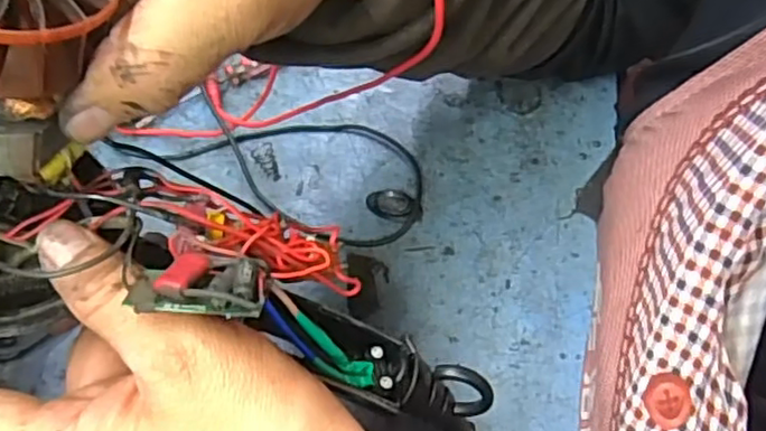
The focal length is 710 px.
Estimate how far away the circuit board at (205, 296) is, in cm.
21.3
